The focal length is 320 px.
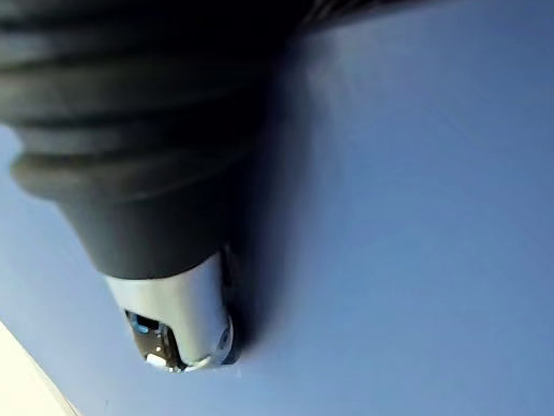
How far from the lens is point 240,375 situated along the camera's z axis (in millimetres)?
138

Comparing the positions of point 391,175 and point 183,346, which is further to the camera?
point 183,346

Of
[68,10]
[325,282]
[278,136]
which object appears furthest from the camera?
[325,282]

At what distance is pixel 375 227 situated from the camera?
0.073m

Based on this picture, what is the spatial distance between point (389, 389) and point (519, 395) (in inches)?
1.49

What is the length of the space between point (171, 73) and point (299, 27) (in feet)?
0.090

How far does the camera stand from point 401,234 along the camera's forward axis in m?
0.075

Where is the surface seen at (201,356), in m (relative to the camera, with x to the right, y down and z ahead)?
(-0.023, 0.044, 0.096)

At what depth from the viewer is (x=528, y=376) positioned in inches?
3.30

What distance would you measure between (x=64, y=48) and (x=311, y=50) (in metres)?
0.043

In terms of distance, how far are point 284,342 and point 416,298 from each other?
53 mm

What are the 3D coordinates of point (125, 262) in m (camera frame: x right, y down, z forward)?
(-0.036, 0.013, 0.076)

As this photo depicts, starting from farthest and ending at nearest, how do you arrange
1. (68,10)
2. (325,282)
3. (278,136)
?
(325,282), (278,136), (68,10)

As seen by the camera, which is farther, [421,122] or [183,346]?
[183,346]

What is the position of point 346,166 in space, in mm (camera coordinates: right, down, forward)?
(15, -9, 71)

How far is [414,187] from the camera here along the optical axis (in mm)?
67

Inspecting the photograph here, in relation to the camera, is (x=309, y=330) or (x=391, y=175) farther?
(x=309, y=330)

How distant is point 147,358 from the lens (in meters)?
0.099

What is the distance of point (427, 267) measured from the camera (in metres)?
0.086

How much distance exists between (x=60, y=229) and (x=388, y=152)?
0.119 meters

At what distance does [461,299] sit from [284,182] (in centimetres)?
5.6

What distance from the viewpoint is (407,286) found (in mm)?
90

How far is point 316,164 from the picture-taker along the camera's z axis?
0.074 metres
